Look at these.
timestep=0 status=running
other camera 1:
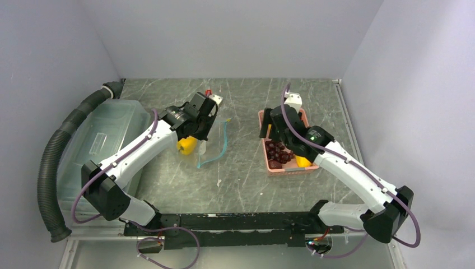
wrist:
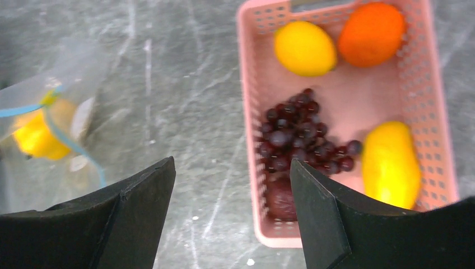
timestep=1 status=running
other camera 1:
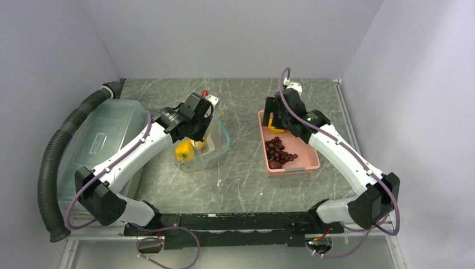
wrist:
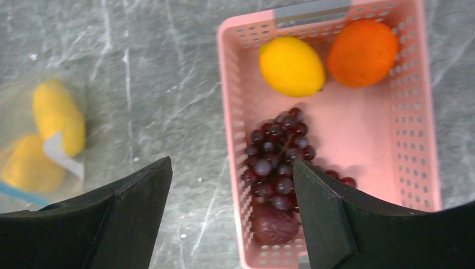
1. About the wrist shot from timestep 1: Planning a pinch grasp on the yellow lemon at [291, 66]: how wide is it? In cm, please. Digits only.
6.8
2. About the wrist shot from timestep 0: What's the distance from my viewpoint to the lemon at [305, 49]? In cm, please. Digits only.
30.4
